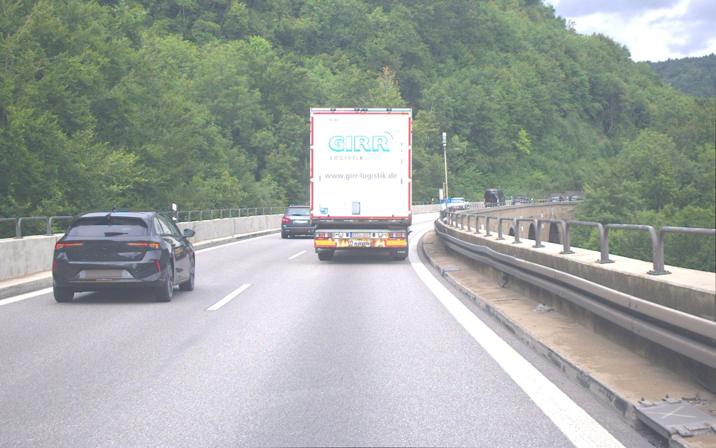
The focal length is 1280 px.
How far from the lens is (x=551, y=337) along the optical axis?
13290 mm

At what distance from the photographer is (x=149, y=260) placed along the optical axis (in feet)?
59.3

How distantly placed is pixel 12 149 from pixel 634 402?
34.1 meters

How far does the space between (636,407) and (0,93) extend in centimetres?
3692

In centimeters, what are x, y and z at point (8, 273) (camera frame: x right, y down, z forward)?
(-620, 95, 2279)

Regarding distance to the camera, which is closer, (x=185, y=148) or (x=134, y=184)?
(x=134, y=184)

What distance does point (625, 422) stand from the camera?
8.85 metres

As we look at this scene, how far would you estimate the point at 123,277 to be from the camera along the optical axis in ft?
58.8

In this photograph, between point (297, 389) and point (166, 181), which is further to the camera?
point (166, 181)

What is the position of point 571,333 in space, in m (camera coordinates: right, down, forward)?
(2.28, 1.20, 13.47)

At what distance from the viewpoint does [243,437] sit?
8229mm

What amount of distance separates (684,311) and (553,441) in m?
2.23

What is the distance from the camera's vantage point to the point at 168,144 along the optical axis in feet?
178

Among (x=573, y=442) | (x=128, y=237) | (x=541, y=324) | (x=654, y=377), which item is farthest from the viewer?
(x=128, y=237)

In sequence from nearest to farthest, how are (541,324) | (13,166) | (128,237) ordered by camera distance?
(541,324) < (128,237) < (13,166)

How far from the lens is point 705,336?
8.56 meters

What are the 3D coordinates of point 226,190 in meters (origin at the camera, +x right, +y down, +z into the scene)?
(-6.31, -1.40, 62.36)

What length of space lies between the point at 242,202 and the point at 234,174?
1.51 meters

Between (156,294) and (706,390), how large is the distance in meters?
10.7

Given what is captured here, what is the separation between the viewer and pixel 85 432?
8.43 metres

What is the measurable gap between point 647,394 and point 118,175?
3599 cm

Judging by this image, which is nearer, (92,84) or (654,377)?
(654,377)

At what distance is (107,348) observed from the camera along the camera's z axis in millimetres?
13298
